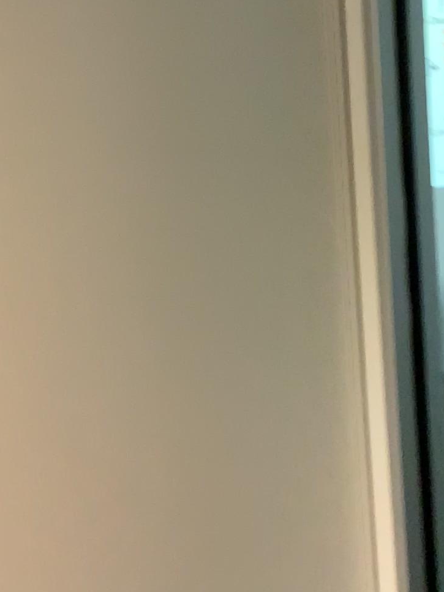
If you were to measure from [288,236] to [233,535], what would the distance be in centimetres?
48

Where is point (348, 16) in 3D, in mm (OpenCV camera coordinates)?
(196, -437, 1489)

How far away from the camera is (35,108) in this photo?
1.39 meters

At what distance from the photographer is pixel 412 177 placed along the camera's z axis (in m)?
1.50

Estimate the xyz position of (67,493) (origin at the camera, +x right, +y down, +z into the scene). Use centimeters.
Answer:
(-23, 29, 150)

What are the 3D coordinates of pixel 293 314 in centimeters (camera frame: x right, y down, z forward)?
(11, 3, 157)

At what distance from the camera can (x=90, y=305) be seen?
4.80ft

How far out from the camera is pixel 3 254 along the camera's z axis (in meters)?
1.41

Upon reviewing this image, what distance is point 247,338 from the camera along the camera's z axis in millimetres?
1555

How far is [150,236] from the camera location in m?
1.47

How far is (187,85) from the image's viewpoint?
145cm

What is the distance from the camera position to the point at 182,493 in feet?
5.12

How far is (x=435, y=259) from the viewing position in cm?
154
